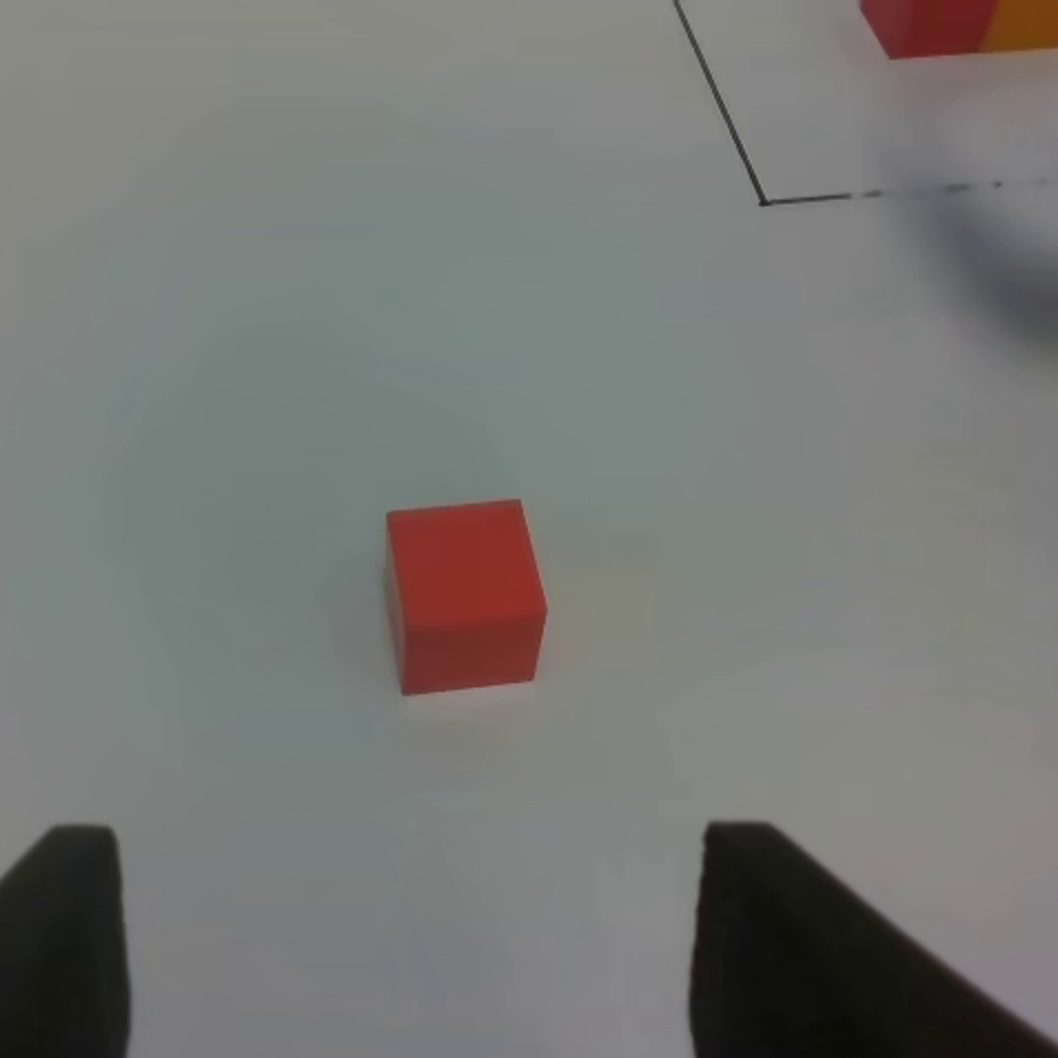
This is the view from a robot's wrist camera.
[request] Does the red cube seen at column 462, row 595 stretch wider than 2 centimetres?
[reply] yep
